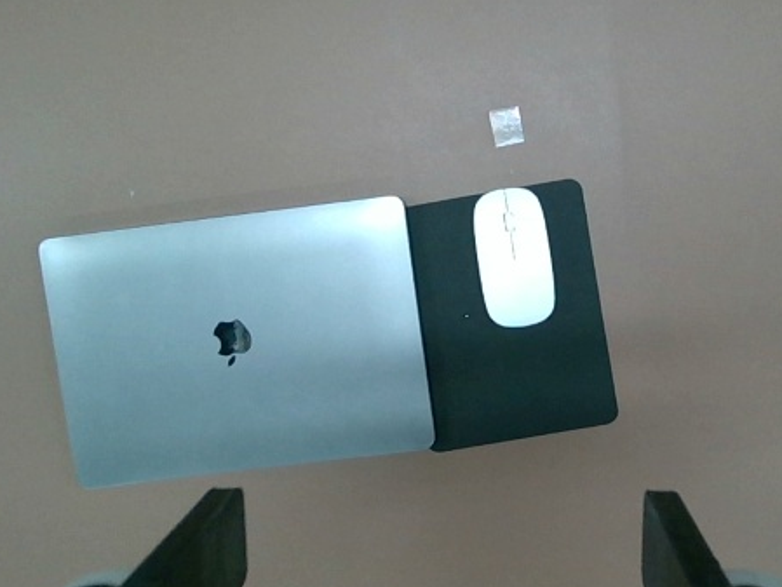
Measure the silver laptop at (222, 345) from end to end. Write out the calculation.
Physical size ≈ 29.9 cm
Edge pixels: (57, 366), (417, 321)
Apparent size = √((417 − 57)² + (366 − 321)²) = 363 px
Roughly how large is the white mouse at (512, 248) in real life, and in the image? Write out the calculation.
Physical size ≈ 11.3 cm
Edge pixels: (504, 191), (524, 327)
Apparent size = √((524 − 504)² + (327 − 191)²) = 137 px
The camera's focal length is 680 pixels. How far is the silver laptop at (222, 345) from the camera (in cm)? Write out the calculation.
Depth = focal length × physical size ÷ apparent size = 680 × 29.9 ÷ 363 = 56.0 cm
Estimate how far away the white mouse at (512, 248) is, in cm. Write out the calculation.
Depth = focal length × physical size ÷ apparent size = 680 × 11.3 ÷ 137 = 56.1 cm
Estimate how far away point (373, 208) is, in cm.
54.6
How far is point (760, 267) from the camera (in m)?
0.558
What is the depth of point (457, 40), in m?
0.549
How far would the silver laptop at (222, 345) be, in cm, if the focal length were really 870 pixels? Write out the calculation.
Depth = focal length × physical size ÷ apparent size = 870 × 29.9 ÷ 363 = 71.7 cm
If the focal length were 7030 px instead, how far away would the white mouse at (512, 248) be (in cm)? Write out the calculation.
Depth = focal length × physical size ÷ apparent size = 7030 × 11.3 ÷ 137 = 579.8 cm
